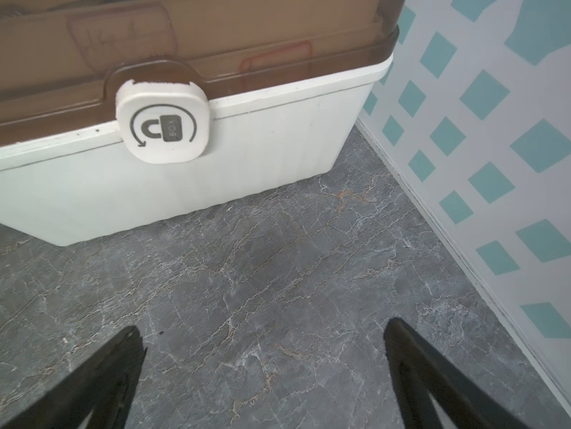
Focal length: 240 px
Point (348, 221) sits 27 cm from the camera.
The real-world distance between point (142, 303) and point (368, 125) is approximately 38 cm.
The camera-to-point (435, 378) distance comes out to 8 cm.
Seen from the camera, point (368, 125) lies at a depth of 39 cm.
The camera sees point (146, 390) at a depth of 19 cm.
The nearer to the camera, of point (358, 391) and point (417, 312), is point (358, 391).
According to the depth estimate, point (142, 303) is 21 cm from the camera.
